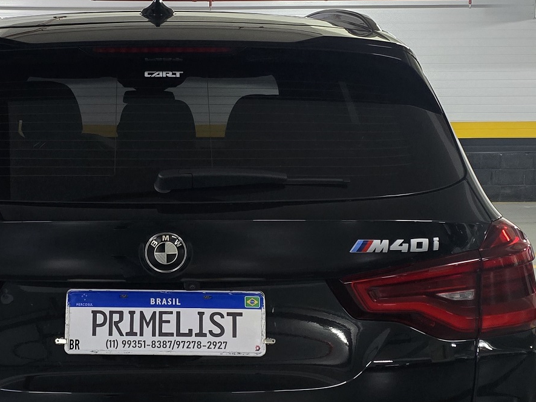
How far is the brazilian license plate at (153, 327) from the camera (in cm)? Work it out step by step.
Edges: (65, 322), (266, 323)
Physical size ≈ 40.2 cm
Size in pixels = √((266 − 65)² + (323 − 322)²) = 201 px
Focal length ≈ 960 px
Depth = focal length × physical size / size in pixels = 960 × 40.2 / 201 = 192.0 cm
